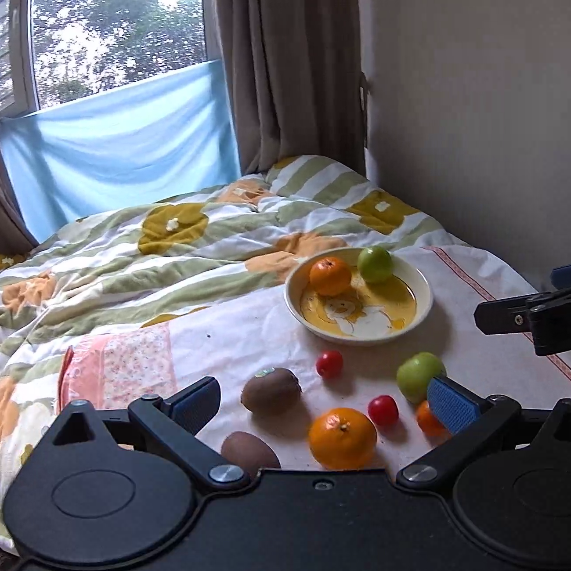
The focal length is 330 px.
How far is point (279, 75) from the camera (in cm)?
105.7
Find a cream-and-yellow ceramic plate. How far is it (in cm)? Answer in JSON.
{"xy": [373, 314], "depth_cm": 44.0}
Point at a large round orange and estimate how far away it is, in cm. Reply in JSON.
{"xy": [341, 437], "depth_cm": 26.8}
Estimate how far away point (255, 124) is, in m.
1.21
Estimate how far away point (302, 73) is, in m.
1.12
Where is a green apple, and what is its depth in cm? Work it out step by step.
Position in the image: (415, 373)
Edge pixels: (403, 394), (434, 355)
Size in the image = √((434 - 403)² + (394 - 355)²) = 50 px
True size ≈ 5.2 cm
Depth = focal length × true size / size in the image = 330 × 5.2 / 50 = 34.3 cm
